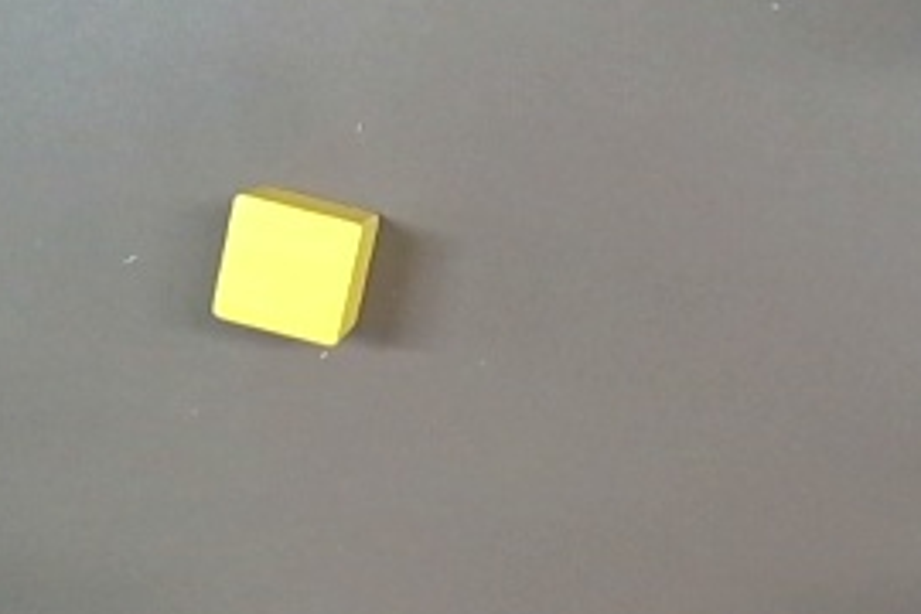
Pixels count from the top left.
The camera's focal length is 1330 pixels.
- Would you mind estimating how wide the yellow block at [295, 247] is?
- ~5.4 centimetres
